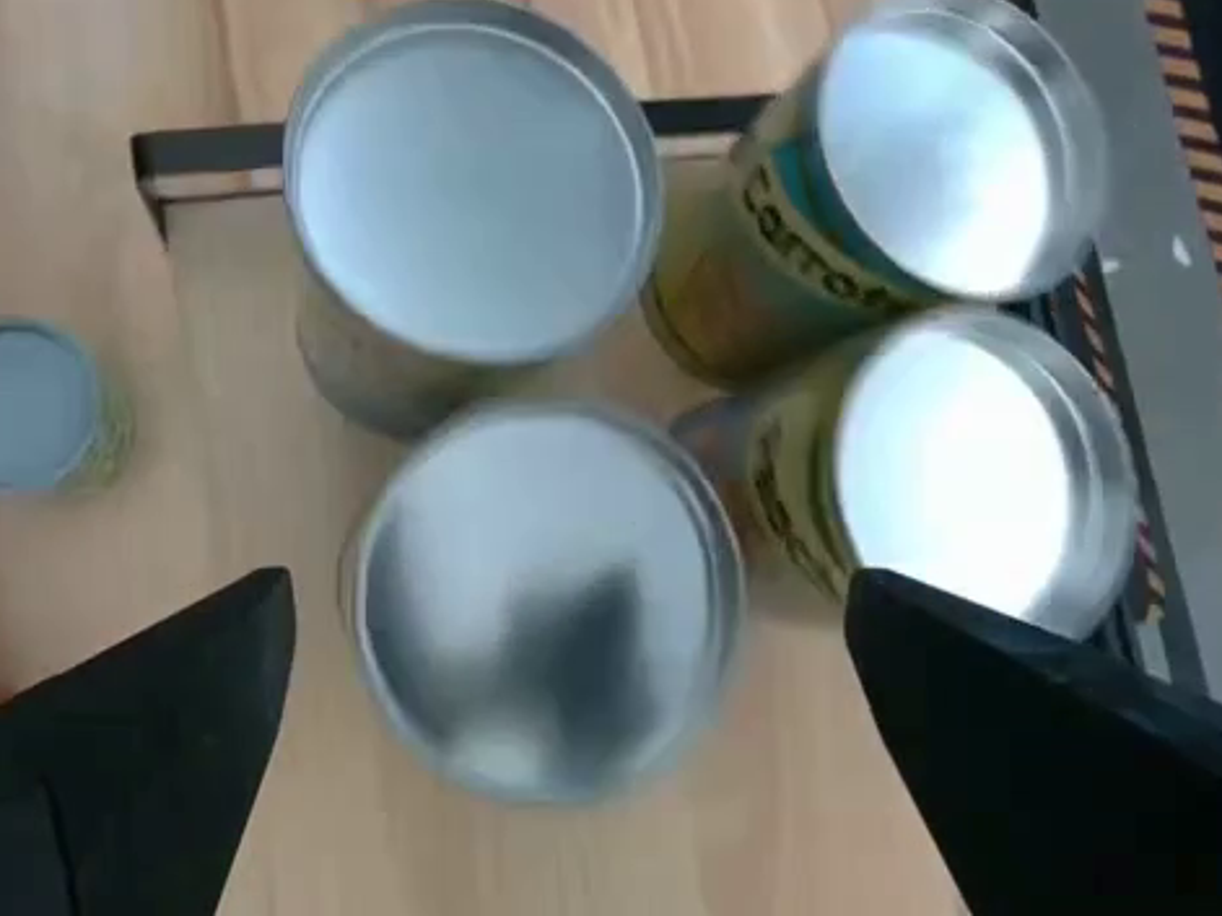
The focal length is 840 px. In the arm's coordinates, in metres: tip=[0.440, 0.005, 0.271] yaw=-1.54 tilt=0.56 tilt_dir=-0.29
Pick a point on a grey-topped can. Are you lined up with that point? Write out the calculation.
Grey-topped can: at (543, 577)
Spot straight below the gripper: (519, 597)
Offset right in the picture ≈ 0.004 m
Offset up in the picture ≈ 0.004 m
Picture right, in the arm's axes = (cos(yaw), sin(yaw)) = (cos(-1.54), sin(-1.54)) = (0.031, -1.000)
Picture up, in the arm's axes = (-sin(yaw), cos(yaw)) = (1.000, 0.031)
Move = offset right · picture right + offset up · picture up = 0.004 · (0.031, -1.000) + 0.004 · (1.000, 0.031) = (0.004, -0.004) m
Goal = tip + move = (0.440, 0.005) + (0.004, -0.004) = (0.444, 0.001) m
Length of the move = √(0.004² + (-0.004)²) = 0.006 m
Lined up (within 0.02 m)? 0.006 < 0.02, so yes
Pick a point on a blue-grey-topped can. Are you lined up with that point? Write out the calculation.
Blue-grey-topped can: at (19, 411)
Spot straight below the gripper: (519, 597)
Offset right in the picture ≈ -0.148 m
Offset up in the picture ≈ 0.066 m
Picture right, in the arm's axes = (cos(yaw), sin(yaw)) = (cos(-1.54), sin(-1.54)) = (0.031, -1.000)
Picture up, in the arm's axes = (-sin(yaw), cos(yaw)) = (1.000, 0.031)
Move = offset right · picture right + offset up · picture up = -0.148 · (0.031, -1.000) + 0.066 · (1.000, 0.031) = (0.061, 0.150) m
Goal = tip + move = (0.440, 0.005) + (0.061, 0.150) = (0.501, 0.155) m
Length of the move = √(0.061² + 0.150²) = 0.162 m
Lined up (within 0.02 m)? 0.162 ≥ 0.02, so no
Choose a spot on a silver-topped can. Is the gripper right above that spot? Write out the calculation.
Silver-topped can: at (930, 463)
Spot straight below the gripper: (519, 597)
Offset right in the picture ≈ 0.080 m
Offset up in the picture ≈ 0.026 m
Picture right, in the arm's axes = (cos(yaw), sin(yaw)) = (cos(-1.54), sin(-1.54)) = (0.031, -1.000)
Picture up, in the arm's axes = (-sin(yaw), cos(yaw)) = (1.000, 0.031)
Move = offset right · picture right + offset up · picture up = 0.080 · (0.031, -1.000) + 0.026 · (1.000, 0.031) = (0.028, -0.079) m
Goal = tip + move = (0.440, 0.005) + (0.028, -0.079) = (0.468, -0.074) m
Length of the move = √(0.028² + (-0.079)²) = 0.084 m
Lined up (within 0.02 m)? 0.084 ≥ 0.02, so no
